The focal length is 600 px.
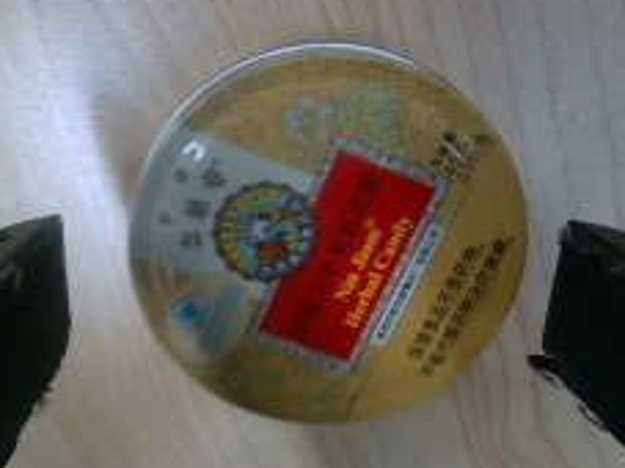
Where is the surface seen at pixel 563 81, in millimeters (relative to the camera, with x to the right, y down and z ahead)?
(48, -30, 121)

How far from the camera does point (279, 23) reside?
0.368 ft

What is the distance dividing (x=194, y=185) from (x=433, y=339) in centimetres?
5.3

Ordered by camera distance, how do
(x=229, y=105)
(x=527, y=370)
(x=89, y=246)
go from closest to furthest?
(x=229, y=105) → (x=89, y=246) → (x=527, y=370)

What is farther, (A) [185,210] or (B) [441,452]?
(B) [441,452]

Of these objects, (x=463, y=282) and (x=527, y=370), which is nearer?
(x=463, y=282)

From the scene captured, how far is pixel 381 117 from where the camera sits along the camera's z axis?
0.101 metres

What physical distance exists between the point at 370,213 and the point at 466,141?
0.066 ft

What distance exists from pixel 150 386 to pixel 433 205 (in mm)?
79

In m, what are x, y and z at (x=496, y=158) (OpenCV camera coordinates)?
(0.031, -0.013, 0.106)

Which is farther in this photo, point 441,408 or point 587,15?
point 441,408

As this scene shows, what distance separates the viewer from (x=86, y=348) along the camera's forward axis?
13.4 cm

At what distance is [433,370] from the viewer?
0.117 metres

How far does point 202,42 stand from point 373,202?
0.045 meters

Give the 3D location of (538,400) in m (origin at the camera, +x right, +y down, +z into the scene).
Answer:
(0.053, 0.040, 0.149)

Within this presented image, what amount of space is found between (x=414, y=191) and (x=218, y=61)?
45mm

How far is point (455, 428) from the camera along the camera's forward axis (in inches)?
5.93

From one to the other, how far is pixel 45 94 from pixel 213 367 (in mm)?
63

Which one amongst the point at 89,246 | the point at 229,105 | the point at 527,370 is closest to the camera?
the point at 229,105

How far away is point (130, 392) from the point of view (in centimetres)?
13.9

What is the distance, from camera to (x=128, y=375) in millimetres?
138

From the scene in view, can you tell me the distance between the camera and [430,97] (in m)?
0.101

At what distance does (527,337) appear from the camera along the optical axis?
143 millimetres
